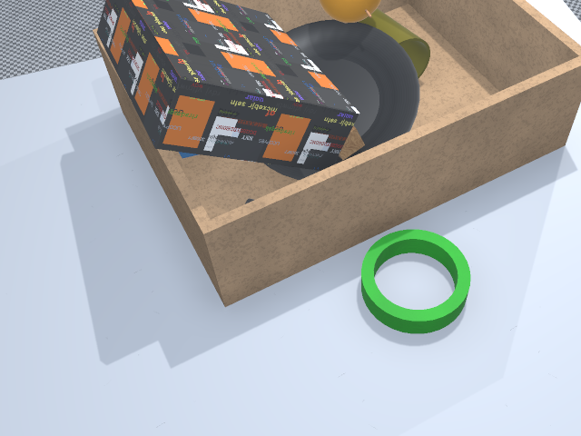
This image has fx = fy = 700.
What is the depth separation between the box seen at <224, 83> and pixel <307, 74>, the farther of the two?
Pixel <307, 74> is farther by 9.8 centimeters.
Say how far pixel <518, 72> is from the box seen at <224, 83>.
Somewhere around 37.0 centimeters.
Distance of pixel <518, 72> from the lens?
Pixel <518, 72> sits about 75.4 centimeters away.
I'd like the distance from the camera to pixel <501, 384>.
The camera is 59.9 centimeters from pixel <501, 384>.
